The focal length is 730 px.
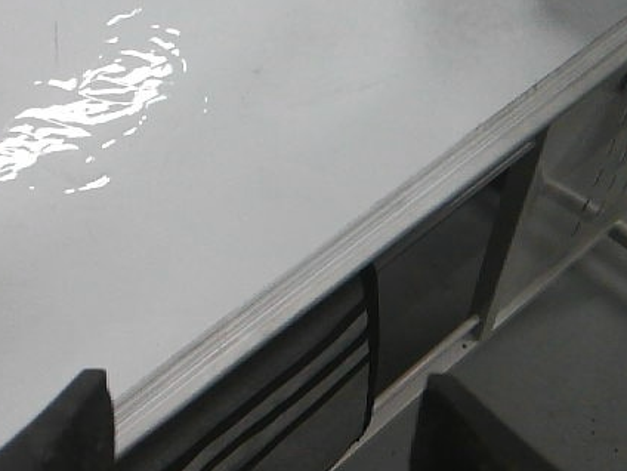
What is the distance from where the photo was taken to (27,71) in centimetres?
24.8

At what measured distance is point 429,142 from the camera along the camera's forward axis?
34.0cm

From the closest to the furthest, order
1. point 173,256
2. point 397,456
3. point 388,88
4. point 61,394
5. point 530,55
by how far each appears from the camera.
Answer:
point 61,394, point 173,256, point 388,88, point 530,55, point 397,456

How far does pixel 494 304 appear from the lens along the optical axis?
2.281 feet

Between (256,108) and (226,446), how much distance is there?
244mm

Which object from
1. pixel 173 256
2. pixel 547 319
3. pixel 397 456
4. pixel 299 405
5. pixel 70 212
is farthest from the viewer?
pixel 547 319

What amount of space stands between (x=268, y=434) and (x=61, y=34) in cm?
31.7

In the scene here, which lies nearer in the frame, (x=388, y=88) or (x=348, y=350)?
(x=388, y=88)

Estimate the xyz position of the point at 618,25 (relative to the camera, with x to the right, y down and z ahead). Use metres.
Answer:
(0.156, -0.107, 0.385)

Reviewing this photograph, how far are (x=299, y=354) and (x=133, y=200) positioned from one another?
0.20 metres

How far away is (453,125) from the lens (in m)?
0.34

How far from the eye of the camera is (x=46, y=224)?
0.847 ft

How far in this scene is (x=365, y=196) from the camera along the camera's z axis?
327mm

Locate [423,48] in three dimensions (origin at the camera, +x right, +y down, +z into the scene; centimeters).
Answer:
(4.9, -8.4, 33.1)

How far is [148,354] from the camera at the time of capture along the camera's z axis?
286 millimetres

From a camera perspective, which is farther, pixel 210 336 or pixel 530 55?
pixel 530 55

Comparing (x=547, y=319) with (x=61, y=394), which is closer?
(x=61, y=394)

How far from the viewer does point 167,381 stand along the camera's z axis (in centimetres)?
28.9

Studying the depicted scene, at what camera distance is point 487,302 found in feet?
2.25

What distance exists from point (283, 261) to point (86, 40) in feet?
0.39

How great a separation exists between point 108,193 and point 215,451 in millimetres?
230

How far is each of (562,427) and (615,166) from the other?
56.3 cm

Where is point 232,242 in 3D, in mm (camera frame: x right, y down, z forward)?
(-33, 3, 297)
